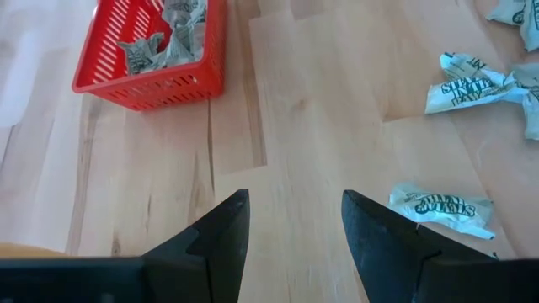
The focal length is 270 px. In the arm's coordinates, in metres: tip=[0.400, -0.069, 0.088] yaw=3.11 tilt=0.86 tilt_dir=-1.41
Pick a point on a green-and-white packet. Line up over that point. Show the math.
Green-and-white packet: at (461, 213)
Spot straight below the gripper: (314, 239)
Offset right in the picture ~ 0.084 m
Offset up in the picture ~ 0.008 m
Picture right, in the arm's axes = (cos(yaw), sin(yaw)) = (cos(3.11), sin(3.11)) = (-1.000, 0.032)
Picture up, in the arm's axes = (-sin(yaw), cos(yaw)) = (-0.032, -1.000)
Move = offset right * picture right + offset up * picture up = 0.084 * (-1.000, 0.032) + 0.008 * (-0.032, -1.000) = (-0.084, -0.005) m
New position = tip + move = (0.400, -0.069) + (-0.084, -0.005) = (0.316, -0.074) m
Distance to move = sqrt((-0.084)**2 + (-0.005)**2) = 0.084 m
Lined up before the move (within 0.02 m)? 0.084 >= 0.02, so no
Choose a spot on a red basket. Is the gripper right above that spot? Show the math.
Red basket: at (128, 20)
Spot straight below the gripper: (314, 239)
Offset right in the picture ~ -0.161 m
Offset up in the picture ~ 0.204 m
Picture right, in the arm's axes = (cos(yaw), sin(yaw)) = (cos(3.11), sin(3.11)) = (-1.000, 0.032)
Picture up, in the arm's axes = (-sin(yaw), cos(yaw)) = (-0.032, -1.000)
Move = offset right * picture right + offset up * picture up = -0.161 * (-1.000, 0.032) + 0.204 * (-0.032, -1.000) = (0.154, -0.209) m
New position = tip + move = (0.400, -0.069) + (0.154, -0.209) = (0.554, -0.278) m
Distance to move = sqrt(0.154**2 + (-0.209)**2) = 0.260 m
Lined up (within 0.02 m)? 0.260 >= 0.02, so no
